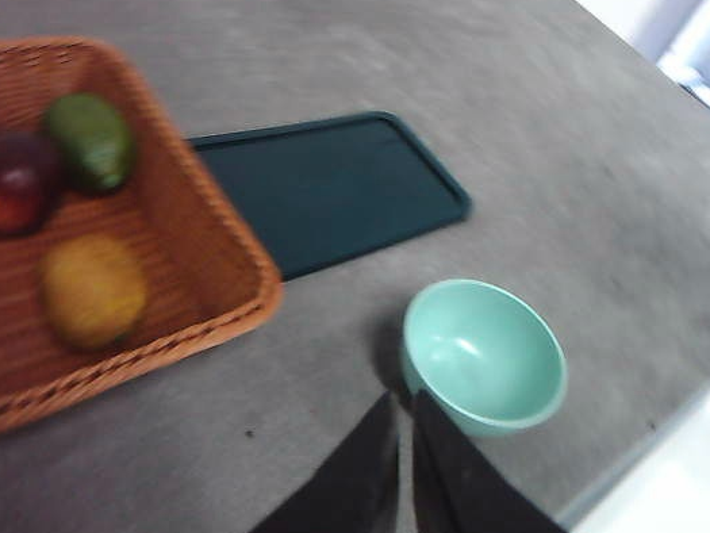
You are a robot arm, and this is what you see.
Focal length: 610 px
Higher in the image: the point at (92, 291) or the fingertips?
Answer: the point at (92, 291)
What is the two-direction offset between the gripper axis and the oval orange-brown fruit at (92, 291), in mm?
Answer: left 181 mm, then down 69 mm
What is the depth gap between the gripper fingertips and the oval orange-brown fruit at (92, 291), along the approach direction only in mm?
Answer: around 220 mm
